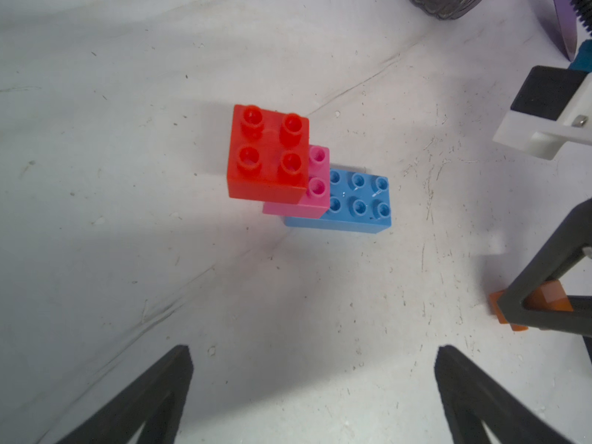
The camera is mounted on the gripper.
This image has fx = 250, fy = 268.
Input: Along the approach axis only, how far from the fingertips to the pink brick? (in mm) Roughly is fine.
Output: ~48 mm.
Input: Identify whether the end effector should move up or down in the wrist image to point at the pink brick.
Output: Up.
